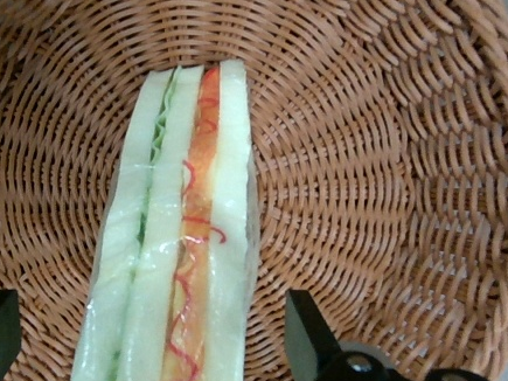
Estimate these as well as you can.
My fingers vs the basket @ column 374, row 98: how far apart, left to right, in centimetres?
It comes to 10.3 cm right.
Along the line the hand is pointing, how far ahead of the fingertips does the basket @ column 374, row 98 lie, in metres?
That'd be 0.070 m.
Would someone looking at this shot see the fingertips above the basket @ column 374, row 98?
No.
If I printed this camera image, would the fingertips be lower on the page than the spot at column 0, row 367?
No.
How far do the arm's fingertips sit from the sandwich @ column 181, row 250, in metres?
My estimate: 0.026 m.
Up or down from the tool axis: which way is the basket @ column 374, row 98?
Shift up.
